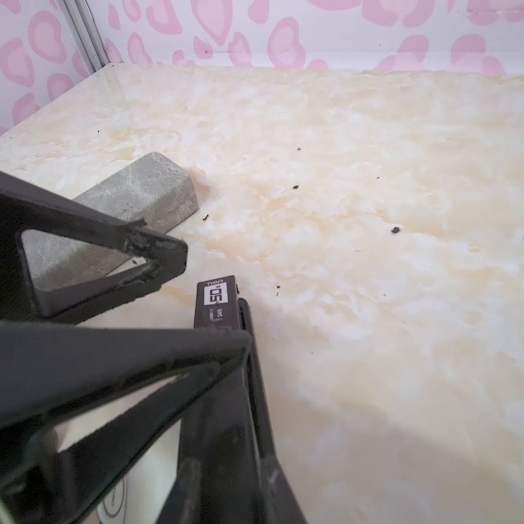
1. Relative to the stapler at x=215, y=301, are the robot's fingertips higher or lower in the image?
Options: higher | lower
lower
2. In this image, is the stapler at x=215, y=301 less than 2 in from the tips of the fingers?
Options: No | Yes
No
